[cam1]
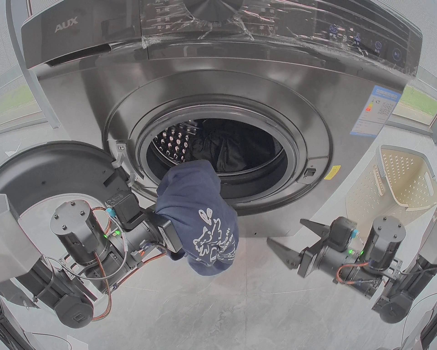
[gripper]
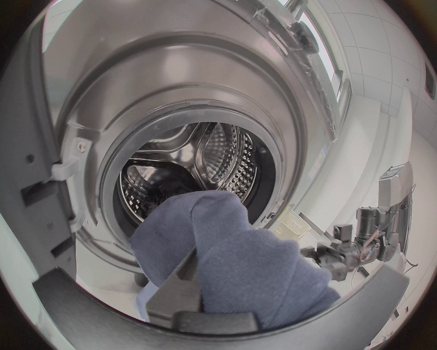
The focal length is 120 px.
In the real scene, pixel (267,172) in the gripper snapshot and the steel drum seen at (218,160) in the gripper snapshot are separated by 30.1 centimeters, point to point.
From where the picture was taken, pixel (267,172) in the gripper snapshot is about 22.7 centimeters away.
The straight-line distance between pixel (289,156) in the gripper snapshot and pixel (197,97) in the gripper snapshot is 19.3 centimeters.
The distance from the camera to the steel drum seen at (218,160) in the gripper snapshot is 50.6 centimeters.
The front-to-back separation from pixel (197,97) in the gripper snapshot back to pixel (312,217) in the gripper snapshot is 164.8 centimeters.
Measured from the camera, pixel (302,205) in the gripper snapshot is 192.8 centimeters away.
